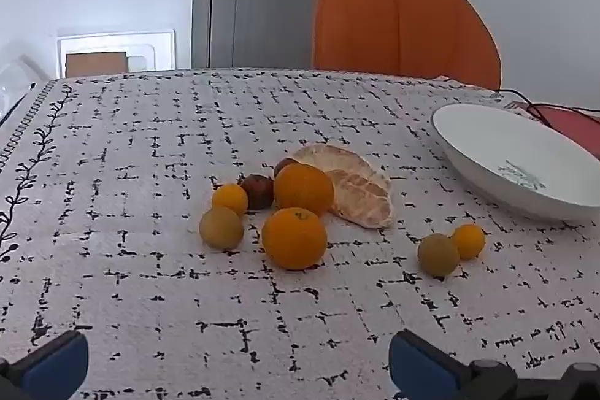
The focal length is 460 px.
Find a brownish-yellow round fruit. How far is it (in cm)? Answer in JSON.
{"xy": [219, 228], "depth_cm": 28.2}
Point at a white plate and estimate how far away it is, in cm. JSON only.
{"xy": [516, 159], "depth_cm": 42.4}
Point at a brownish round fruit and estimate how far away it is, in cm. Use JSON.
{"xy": [257, 186], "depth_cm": 32.1}
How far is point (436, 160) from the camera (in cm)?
41.2
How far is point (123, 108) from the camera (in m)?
0.470
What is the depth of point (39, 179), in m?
0.339
